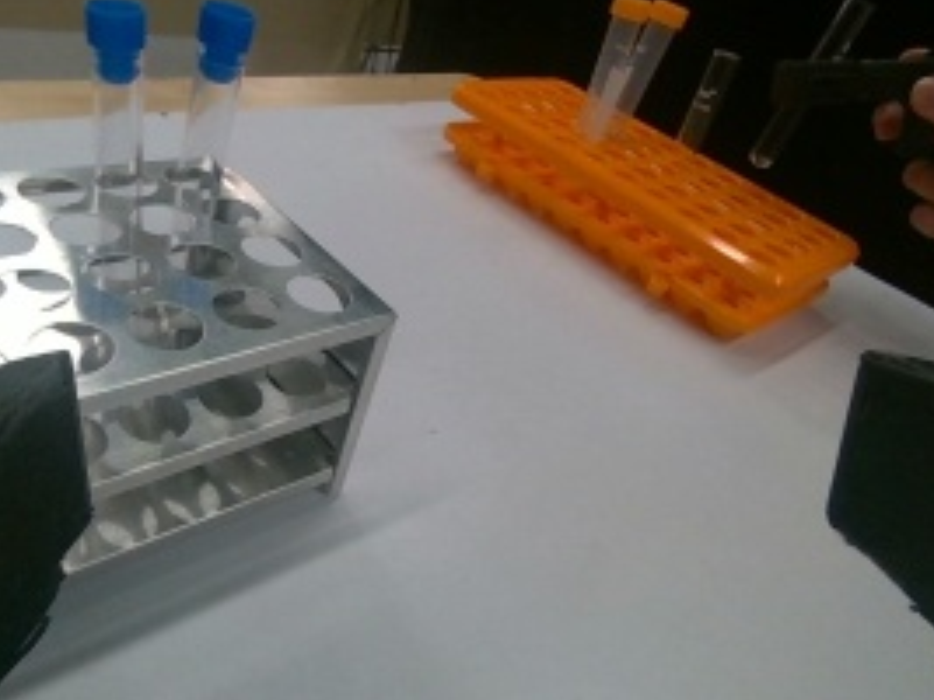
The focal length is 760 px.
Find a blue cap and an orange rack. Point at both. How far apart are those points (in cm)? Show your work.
Blue cap: pixel (113, 12), depth ≈ 20.3 cm
Orange rack: pixel (690, 229), depth ≈ 39.9 cm
Difference across the image ≈ 23.7 cm
Depth difference = 39.9 - 20.3 = 19.6 cm
Total distance = sqrt(difference across the image^2 + depth difference^2) = sqrt(23.7^2 + 19.6^2) = 30.8 cm
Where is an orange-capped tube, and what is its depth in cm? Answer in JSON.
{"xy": [627, 5], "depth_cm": 42.3}
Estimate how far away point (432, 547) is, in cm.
25.1
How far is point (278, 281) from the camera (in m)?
0.212
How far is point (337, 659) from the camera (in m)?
0.210
